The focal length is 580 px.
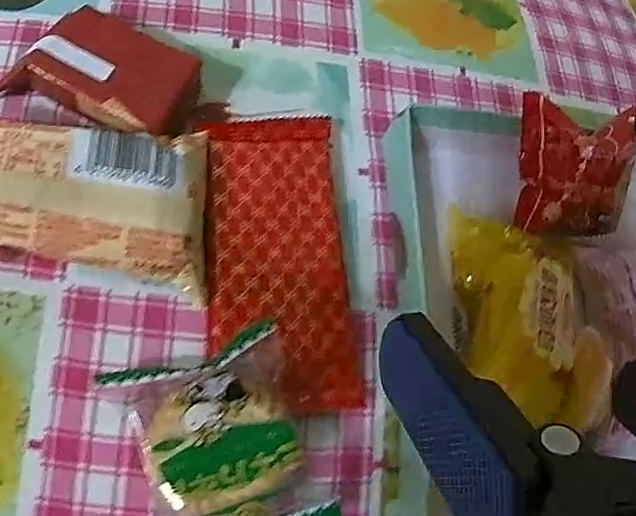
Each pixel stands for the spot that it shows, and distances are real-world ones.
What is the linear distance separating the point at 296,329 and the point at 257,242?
0.04m

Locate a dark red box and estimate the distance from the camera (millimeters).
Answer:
(109,74), 207 millimeters

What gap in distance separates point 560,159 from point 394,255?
0.09 meters

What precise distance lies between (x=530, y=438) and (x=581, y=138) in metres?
0.19

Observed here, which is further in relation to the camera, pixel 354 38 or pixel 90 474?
pixel 354 38

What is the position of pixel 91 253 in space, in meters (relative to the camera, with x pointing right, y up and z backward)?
(-0.074, 0.000, -0.182)

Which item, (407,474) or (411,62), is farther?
(411,62)

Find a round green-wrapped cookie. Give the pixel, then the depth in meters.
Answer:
(222, 452), 0.180 meters

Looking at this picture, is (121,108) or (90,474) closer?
(90,474)

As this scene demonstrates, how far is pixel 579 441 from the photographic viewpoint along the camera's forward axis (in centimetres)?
8.5

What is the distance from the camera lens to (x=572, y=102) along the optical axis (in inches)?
12.48

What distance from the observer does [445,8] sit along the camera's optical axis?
1.000ft

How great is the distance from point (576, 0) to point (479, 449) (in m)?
0.37

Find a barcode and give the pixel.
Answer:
[131,158]

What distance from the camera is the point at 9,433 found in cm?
17.9

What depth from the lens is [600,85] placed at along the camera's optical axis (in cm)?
33.0

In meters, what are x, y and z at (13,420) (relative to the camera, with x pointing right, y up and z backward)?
(-0.102, -0.062, -0.181)

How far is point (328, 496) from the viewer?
210 millimetres

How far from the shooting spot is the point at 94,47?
8.20 inches

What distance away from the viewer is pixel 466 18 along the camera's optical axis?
0.31 meters

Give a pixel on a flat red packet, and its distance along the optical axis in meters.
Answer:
[279,244], 0.223 meters
